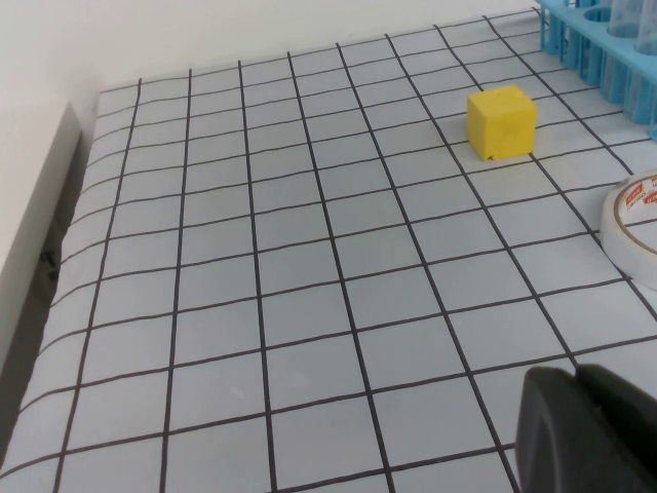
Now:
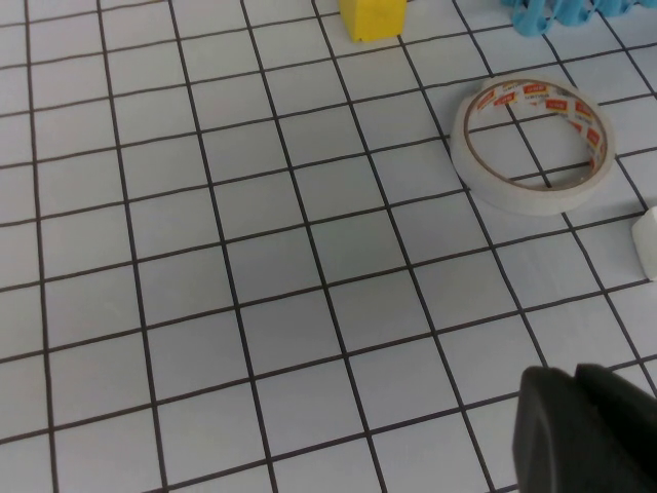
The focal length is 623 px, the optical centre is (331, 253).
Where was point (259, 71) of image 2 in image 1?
[391, 188]
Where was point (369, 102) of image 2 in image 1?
[504, 206]
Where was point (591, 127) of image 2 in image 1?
out of view
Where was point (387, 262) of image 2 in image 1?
[542, 351]
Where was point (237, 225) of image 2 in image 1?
[371, 317]
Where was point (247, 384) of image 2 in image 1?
[382, 475]
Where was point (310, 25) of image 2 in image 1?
[439, 151]
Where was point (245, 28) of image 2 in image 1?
[378, 157]
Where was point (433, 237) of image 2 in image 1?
[594, 325]
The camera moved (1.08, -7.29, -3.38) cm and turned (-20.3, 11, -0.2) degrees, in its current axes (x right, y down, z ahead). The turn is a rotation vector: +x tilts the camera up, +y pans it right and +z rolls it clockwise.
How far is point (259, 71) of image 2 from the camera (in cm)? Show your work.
Match in image 1: (391, 188)
Lens distortion: small
Corrected for the turn = (391, 188) rotated by (20.3, -11, 0.2) degrees = (270, -55)
Shift in y = -55 − 71 = -126 px
Pixels from centre = -55 − 253 = -308 px
Depth = (focal length × move down − pixels from centre × move ahead) ÷ shift = (623 × (-7.29) − (-308) × (-3.38)) ÷ (-126) = (-4541.67 − 1041.04) ÷ (-126) = -5582.71 ÷ (-126) = 44.3 cm
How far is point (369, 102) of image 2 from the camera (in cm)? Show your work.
Match in image 1: (504, 206)
Lens distortion: small
Corrected for the turn = (504, 206) rotated by (20.3, -11, 0.2) degrees = (390, -26)
Shift in y = -26 − 102 = -128 px
Pixels from centre = -26 − 253 = -279 px
Depth = (focal length × move down − pixels from centre × move ahead) ÷ shift = (623 × (-7.29) − (-279) × (-3.38)) ÷ (-128) = (-4541.67 − 943.02) ÷ (-128) = -5484.69 ÷ (-128) = 42.8 cm
